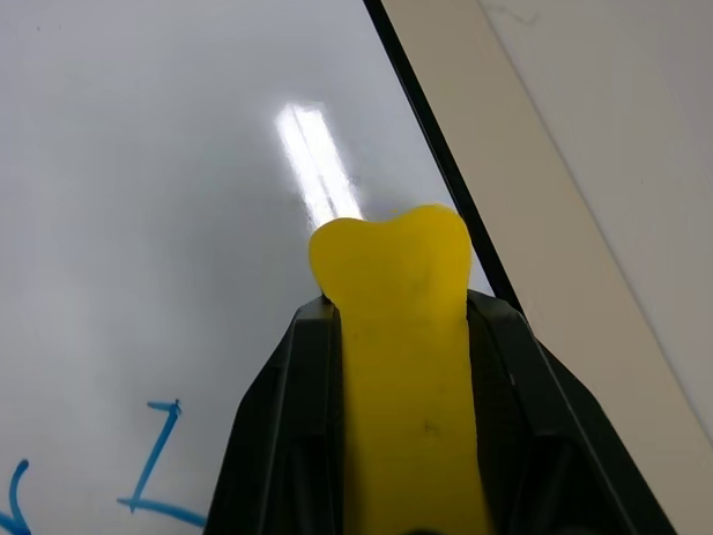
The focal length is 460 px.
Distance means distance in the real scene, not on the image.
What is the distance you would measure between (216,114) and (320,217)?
0.139ft

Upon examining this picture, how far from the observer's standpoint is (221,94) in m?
0.13

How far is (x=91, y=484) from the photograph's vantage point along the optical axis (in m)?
0.11

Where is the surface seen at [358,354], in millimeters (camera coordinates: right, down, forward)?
(0, 16, 83)

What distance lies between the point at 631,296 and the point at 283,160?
108 mm

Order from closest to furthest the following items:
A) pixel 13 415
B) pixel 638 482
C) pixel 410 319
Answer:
1. pixel 638 482
2. pixel 410 319
3. pixel 13 415

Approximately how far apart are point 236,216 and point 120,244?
0.03 metres

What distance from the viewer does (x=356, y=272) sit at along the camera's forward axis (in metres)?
0.09

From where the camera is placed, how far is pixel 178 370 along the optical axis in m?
0.11

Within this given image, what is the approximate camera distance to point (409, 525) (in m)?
0.08

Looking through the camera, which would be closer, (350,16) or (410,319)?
(410,319)

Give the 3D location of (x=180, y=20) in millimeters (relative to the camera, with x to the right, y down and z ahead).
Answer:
(-52, -73, 133)

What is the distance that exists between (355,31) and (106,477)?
0.447 feet

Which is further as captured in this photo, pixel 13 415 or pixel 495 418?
pixel 13 415

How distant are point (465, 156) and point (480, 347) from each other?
0.07 metres

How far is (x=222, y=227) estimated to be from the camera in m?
0.12

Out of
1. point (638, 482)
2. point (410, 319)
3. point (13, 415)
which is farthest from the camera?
point (13, 415)

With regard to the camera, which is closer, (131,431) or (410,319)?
(410,319)

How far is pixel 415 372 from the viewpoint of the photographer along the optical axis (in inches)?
3.22

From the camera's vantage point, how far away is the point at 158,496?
0.352 ft

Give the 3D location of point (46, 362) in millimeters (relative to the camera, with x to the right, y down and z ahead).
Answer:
(-77, 24, 113)

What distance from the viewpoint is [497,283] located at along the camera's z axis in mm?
121

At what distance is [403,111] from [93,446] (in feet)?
0.39
